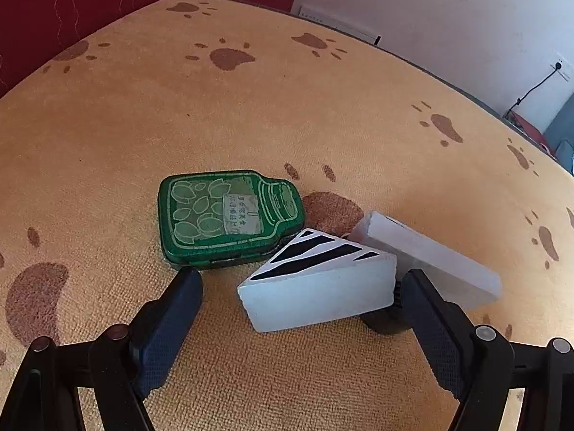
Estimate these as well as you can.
1. Before I do anything, I need to know how wide the green jar-shaped tin seen at (227,221) is.
Looks like 4 cm.
2. If I'm looking through this camera, how far away is the green jar-shaped tin seen at (227,221)?
Estimated at 12 cm.
3. Estimate the distance between the camera and the white rectangular block seen at (429,254).
Approximately 13 cm.
